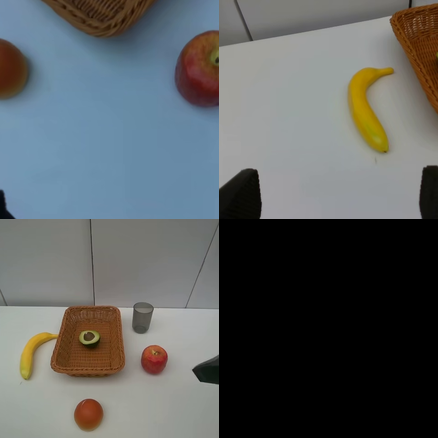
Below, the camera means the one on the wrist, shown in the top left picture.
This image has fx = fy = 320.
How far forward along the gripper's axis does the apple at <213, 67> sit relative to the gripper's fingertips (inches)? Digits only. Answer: 8.2
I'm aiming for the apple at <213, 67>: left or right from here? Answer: right
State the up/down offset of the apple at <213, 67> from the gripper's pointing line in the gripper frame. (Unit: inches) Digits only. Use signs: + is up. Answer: 0.2
